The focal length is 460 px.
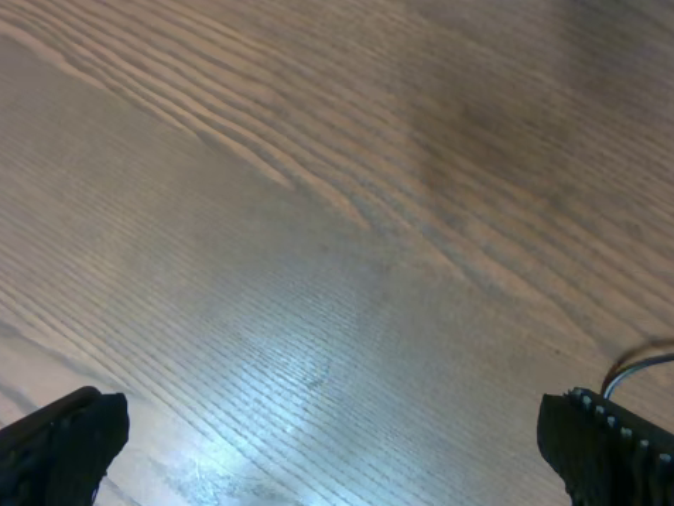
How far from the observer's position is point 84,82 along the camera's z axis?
33.8cm

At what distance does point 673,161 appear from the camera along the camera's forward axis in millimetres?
281

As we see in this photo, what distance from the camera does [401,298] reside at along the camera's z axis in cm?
30.2

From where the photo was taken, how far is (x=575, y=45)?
290 mm

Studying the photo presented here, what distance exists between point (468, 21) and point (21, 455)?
1.064 ft

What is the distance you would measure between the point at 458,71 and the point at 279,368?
9.09 inches

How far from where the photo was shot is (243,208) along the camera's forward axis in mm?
319

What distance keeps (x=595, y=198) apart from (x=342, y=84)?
0.588 feet

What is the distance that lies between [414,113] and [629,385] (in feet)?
0.714

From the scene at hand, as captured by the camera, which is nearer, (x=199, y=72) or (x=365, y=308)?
(x=365, y=308)

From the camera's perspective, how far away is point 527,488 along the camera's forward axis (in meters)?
0.288

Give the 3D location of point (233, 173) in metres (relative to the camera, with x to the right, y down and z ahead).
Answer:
(-0.072, -0.056, 0.320)

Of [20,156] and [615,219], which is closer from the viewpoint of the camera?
[615,219]

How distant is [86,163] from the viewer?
1.103 ft

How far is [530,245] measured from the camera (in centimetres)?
29.2

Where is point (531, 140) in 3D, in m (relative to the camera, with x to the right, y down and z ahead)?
(0.125, -0.072, 0.293)

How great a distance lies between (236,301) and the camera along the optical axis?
318 mm

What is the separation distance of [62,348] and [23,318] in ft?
0.130

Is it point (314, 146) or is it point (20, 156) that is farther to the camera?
point (20, 156)

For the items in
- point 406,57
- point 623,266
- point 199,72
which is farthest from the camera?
point 199,72

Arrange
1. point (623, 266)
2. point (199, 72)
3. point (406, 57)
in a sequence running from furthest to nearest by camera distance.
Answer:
point (199, 72) → point (406, 57) → point (623, 266)

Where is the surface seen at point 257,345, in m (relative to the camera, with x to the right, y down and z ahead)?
(-0.054, 0.063, 0.315)

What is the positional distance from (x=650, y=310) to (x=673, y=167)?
89 mm
